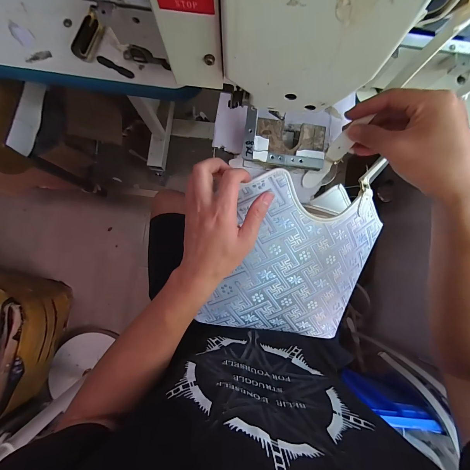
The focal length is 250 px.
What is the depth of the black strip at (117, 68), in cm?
47.0
